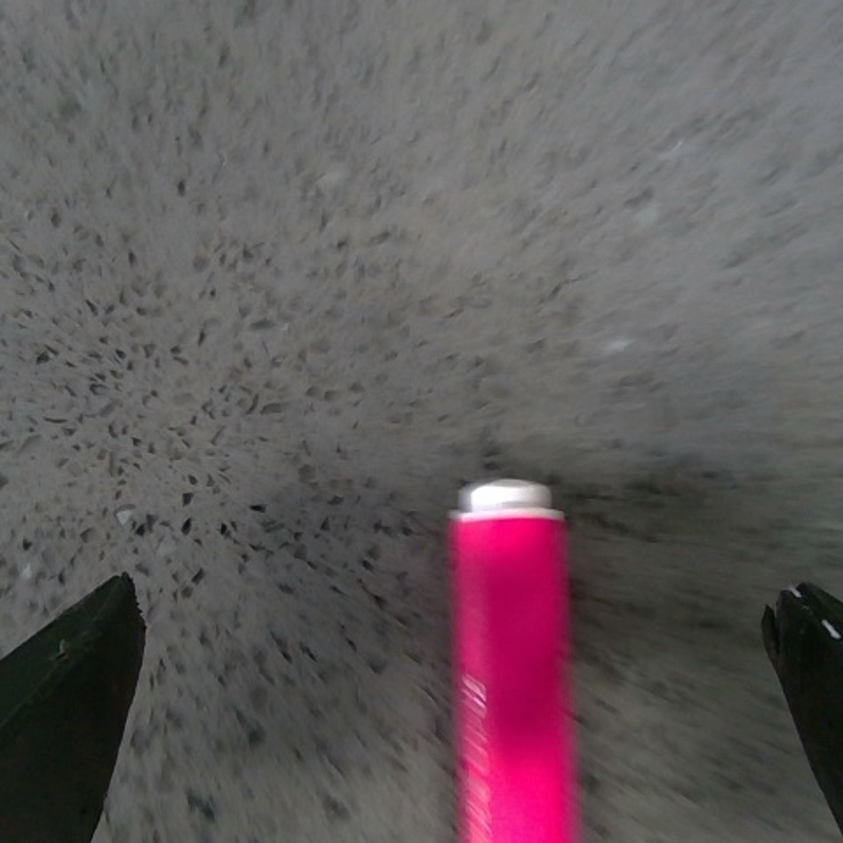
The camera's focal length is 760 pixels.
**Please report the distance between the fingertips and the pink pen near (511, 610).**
The gap is 0.015 m.

